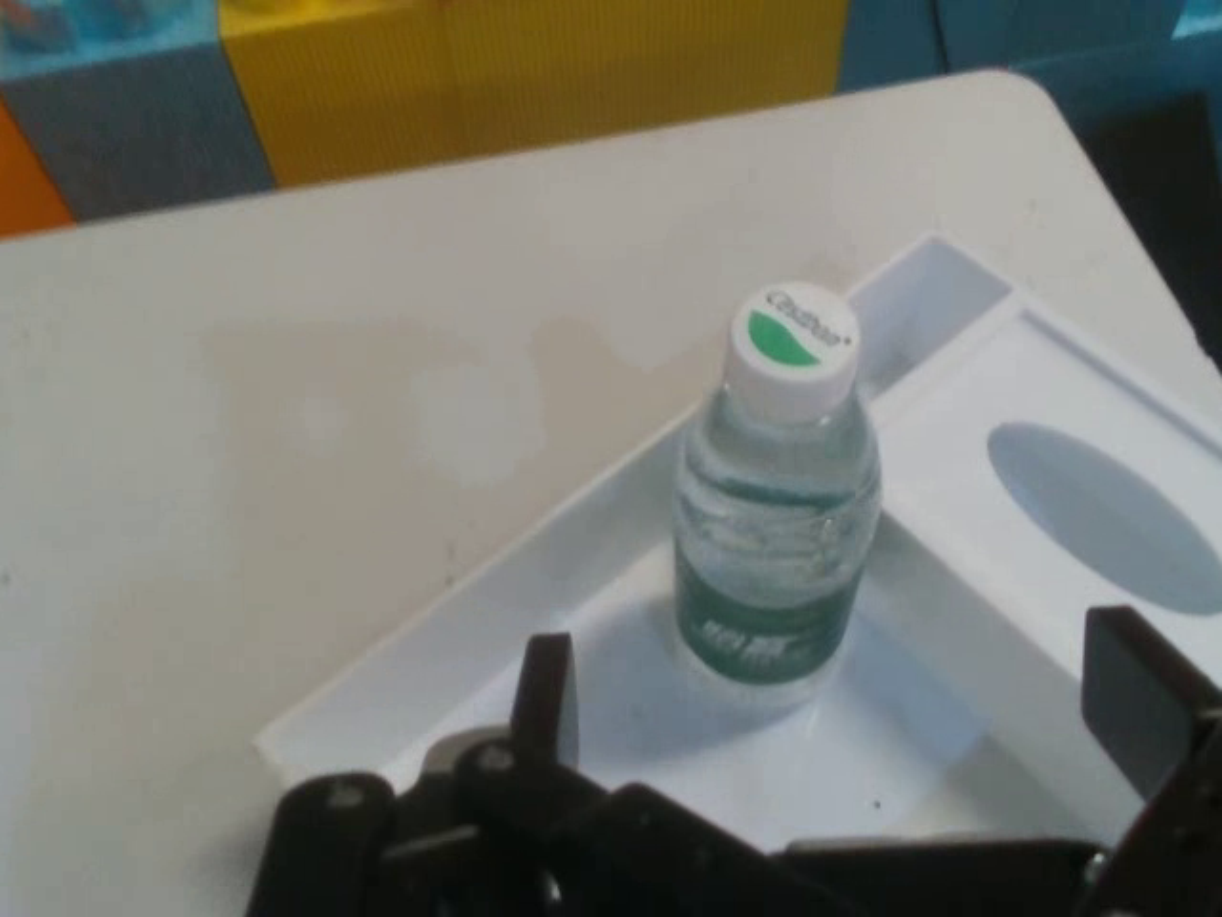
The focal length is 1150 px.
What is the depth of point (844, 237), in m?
0.55
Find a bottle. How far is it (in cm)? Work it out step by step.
Pixel: (778, 486)
Edge pixels: (674, 491), (879, 491)
Apparent span = 879 - 674 = 205 px
Actual span: about 5.7 cm
Distance = focal length * actual span / apparent span = 1150 * 5.7 / 205 = 32.0 cm
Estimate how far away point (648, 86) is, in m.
0.92
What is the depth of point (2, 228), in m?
0.79
